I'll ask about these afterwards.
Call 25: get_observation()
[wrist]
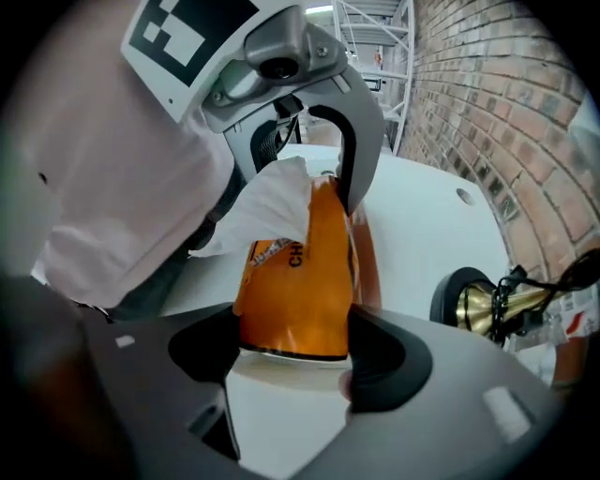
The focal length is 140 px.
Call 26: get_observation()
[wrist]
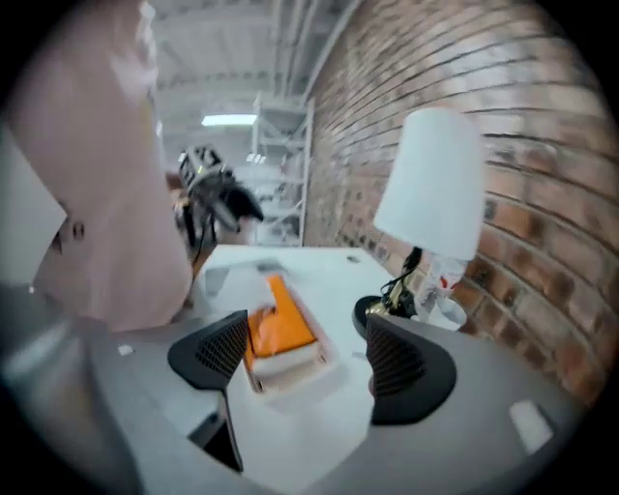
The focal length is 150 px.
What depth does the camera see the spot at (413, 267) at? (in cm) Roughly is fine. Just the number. 21
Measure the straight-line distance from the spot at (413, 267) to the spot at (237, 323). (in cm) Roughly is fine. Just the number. 25
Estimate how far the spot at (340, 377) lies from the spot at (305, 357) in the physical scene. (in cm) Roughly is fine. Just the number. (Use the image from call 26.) 8
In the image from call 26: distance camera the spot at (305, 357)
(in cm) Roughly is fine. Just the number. 17
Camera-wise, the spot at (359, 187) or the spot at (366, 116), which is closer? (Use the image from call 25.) spot at (366, 116)
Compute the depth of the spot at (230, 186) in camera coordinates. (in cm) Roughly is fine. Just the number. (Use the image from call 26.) 27
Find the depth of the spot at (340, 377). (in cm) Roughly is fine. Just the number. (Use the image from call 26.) 18
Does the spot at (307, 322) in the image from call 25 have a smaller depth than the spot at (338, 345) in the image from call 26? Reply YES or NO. YES.
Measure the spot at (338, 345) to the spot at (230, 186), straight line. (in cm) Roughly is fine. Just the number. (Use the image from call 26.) 39
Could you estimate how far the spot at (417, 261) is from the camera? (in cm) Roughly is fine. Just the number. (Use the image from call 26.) 21
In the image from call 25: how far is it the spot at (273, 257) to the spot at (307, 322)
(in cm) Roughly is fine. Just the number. 5
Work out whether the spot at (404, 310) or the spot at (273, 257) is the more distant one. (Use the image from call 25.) spot at (404, 310)
